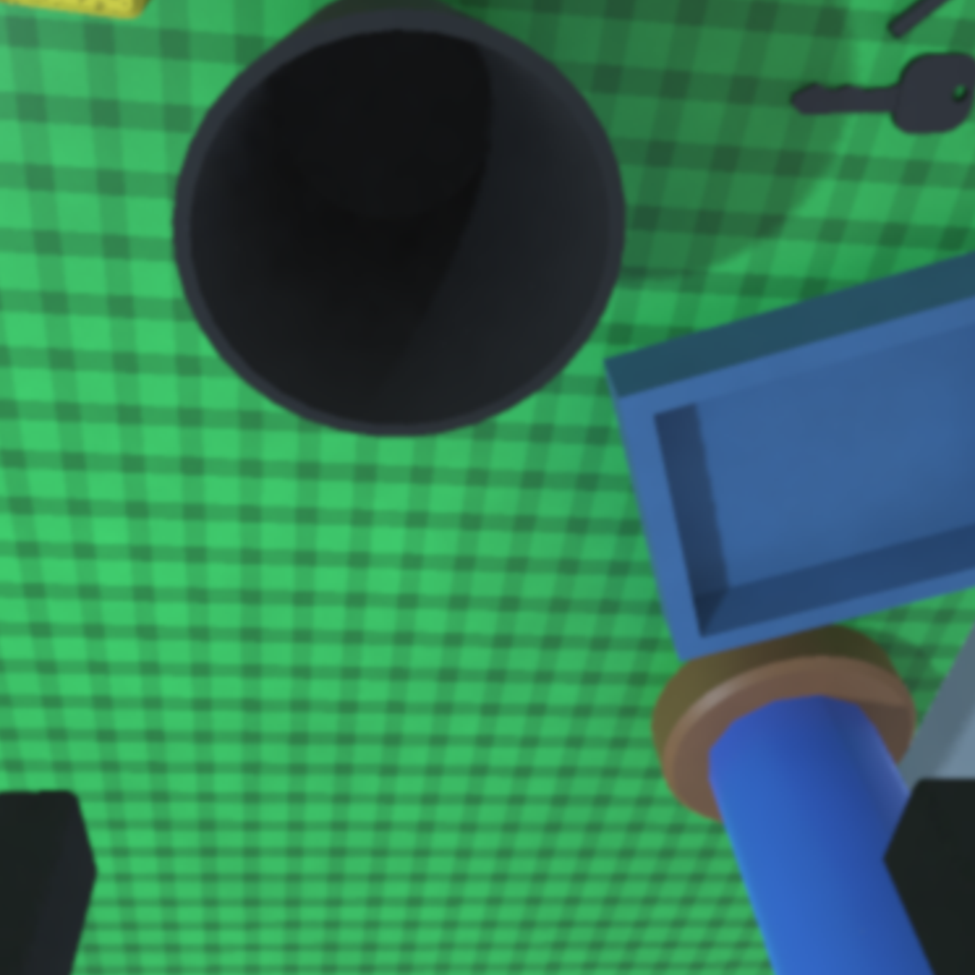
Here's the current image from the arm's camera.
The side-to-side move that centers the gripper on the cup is 8 mm left.
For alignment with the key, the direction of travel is right.
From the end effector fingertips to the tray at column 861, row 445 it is 258 mm.
